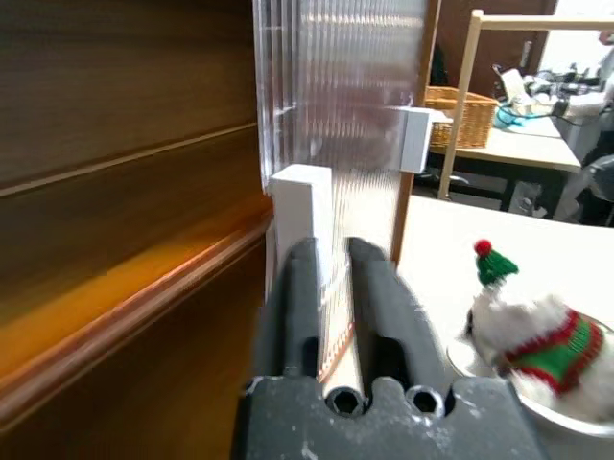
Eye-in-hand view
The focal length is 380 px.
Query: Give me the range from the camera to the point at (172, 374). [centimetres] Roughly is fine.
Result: 10 centimetres or so.
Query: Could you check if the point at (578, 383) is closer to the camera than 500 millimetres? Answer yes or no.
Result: yes
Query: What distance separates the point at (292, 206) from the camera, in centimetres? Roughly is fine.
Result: Approximately 14 centimetres.
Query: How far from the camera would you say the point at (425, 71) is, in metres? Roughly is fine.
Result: Depth: 0.33 metres.
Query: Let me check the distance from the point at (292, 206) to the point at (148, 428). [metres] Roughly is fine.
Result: Around 0.08 metres.
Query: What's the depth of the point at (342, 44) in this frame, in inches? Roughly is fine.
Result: The camera is 7 inches from the point at (342, 44).
